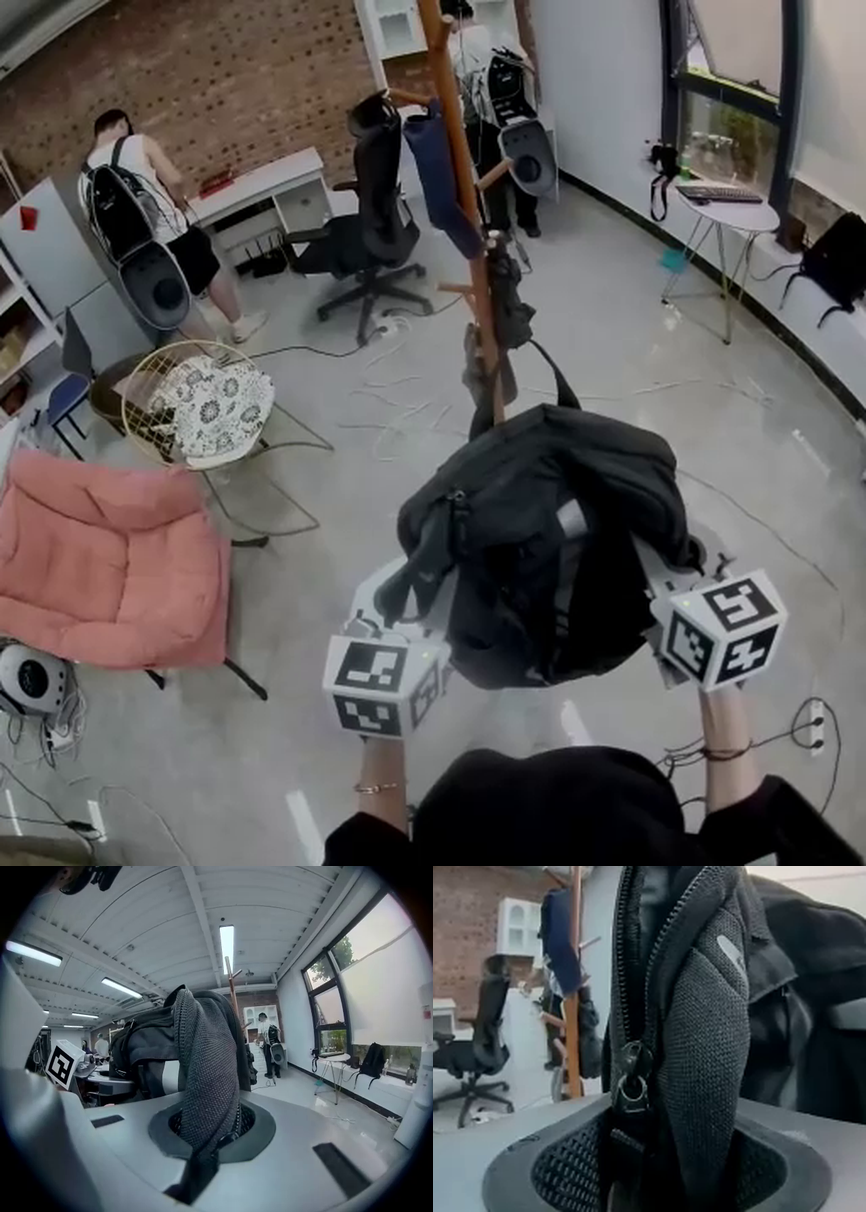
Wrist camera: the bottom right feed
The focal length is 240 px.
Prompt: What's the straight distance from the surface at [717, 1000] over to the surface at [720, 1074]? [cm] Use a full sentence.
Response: distance from the surface at [717, 1000] to the surface at [720, 1074] is roughly 2.5 cm

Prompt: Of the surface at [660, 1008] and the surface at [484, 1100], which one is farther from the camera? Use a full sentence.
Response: In this photo, of the surface at [484, 1100] and the surface at [660, 1008], the more distant one is the surface at [484, 1100].

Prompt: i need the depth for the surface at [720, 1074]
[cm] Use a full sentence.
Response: Looking through the camera, the surface at [720, 1074] is about 8.0 cm away.

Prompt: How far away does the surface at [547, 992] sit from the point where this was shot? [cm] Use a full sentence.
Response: The camera depth at the surface at [547, 992] is 224.1 cm.

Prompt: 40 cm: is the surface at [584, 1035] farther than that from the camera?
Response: Yes

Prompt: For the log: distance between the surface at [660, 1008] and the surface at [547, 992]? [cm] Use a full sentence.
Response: The distance of the surface at [660, 1008] from the surface at [547, 992] is about 242.4 cm.

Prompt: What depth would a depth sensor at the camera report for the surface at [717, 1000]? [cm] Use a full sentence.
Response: The surface at [717, 1000] is at a depth of 7.5 cm.

